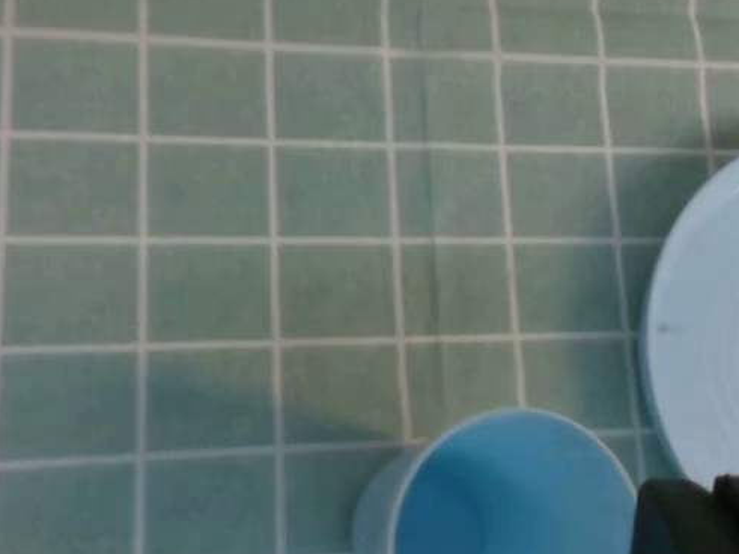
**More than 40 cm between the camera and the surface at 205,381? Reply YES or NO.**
NO

